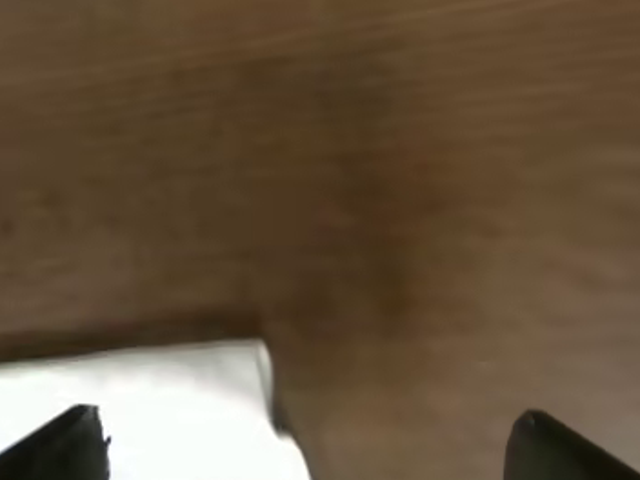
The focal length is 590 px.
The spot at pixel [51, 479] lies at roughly 3.0 inches from the camera.
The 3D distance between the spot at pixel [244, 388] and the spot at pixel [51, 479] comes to 3.0 inches.
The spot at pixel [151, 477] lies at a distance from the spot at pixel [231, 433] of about 1.0 inches.
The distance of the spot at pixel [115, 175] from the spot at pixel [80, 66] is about 1.3 inches.
